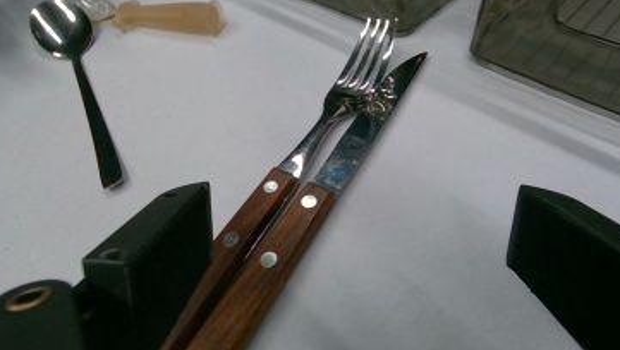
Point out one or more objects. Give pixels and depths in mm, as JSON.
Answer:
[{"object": "fork", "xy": [337, 112], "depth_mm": 182}]

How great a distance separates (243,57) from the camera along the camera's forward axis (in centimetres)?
22.6

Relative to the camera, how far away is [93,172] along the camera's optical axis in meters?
0.183

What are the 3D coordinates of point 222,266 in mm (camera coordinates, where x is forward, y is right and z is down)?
(132, -31, 32)

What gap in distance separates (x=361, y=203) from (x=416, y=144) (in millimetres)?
40

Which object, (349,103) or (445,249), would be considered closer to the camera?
(445,249)

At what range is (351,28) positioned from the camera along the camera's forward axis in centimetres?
23.1

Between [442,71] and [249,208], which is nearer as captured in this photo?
[249,208]

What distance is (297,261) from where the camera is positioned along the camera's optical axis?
0.461 feet

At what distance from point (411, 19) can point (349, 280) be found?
0.516ft

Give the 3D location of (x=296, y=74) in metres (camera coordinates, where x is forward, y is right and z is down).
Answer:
(0.209, -0.008, -0.056)

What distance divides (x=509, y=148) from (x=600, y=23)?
113mm

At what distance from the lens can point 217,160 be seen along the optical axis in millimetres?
177

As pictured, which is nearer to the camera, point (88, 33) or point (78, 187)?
point (78, 187)

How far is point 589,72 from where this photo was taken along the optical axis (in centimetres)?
15.7

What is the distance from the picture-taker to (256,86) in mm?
208

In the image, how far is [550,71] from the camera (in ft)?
0.557

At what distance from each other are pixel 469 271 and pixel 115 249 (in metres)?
0.112
